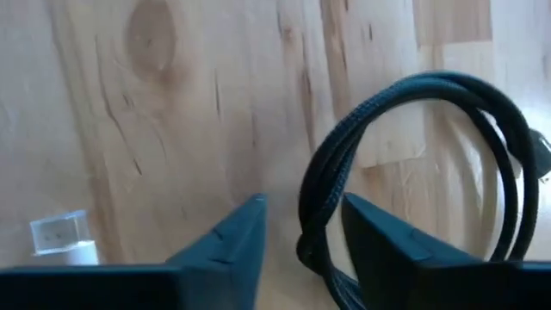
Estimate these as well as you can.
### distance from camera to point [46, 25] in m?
0.090

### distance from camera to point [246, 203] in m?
0.093

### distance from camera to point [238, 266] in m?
0.061

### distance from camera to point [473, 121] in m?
0.133

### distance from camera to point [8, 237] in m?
0.091

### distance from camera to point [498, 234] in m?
0.145

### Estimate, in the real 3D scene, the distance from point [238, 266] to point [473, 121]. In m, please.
0.131

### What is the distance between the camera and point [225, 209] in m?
0.109

